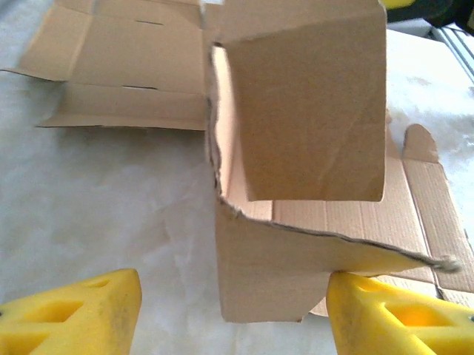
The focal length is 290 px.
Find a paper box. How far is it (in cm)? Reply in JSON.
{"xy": [306, 58], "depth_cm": 8.3}
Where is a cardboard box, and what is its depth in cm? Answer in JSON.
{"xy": [129, 57], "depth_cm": 36.1}
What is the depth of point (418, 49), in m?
0.532
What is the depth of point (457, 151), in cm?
37.4
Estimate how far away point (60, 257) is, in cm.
21.1
